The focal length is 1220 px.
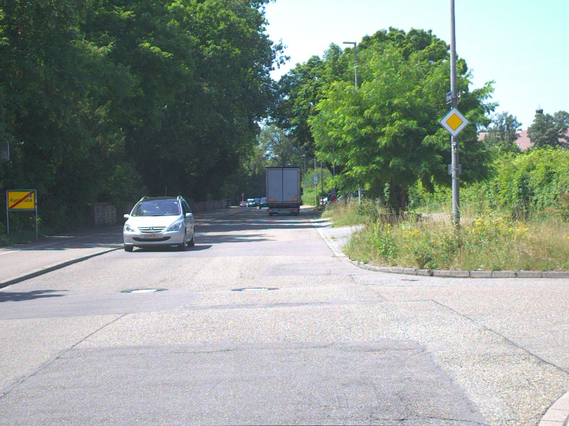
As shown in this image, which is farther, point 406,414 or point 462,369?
point 462,369

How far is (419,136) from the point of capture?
136ft

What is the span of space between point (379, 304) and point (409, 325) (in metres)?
2.94

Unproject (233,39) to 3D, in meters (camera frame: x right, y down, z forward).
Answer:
(-2.90, -9.74, 68.69)

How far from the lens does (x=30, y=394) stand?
939 centimetres

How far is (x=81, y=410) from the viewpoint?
8413mm

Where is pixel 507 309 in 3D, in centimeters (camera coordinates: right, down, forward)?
(269, 116, 1468)

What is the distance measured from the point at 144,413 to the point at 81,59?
36.0 metres

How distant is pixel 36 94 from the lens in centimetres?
4134

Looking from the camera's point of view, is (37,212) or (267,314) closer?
(267,314)

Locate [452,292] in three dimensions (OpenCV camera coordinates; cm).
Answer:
(249, 117, 1801)

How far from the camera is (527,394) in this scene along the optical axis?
8.57 metres

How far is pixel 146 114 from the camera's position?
61.8 metres

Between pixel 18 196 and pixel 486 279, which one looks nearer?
pixel 486 279

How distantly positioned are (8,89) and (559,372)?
31.4 metres

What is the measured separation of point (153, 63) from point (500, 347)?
49404mm

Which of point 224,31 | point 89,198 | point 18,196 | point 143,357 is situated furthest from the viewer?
point 224,31

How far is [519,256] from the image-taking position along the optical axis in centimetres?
2087

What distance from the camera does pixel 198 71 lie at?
2510 inches

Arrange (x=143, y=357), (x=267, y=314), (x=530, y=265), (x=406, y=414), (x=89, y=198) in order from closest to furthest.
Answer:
(x=406, y=414) → (x=143, y=357) → (x=267, y=314) → (x=530, y=265) → (x=89, y=198)

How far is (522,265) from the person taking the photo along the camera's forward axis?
20.7 metres

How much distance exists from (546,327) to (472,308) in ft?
8.11

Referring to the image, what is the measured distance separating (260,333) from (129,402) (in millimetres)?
4154
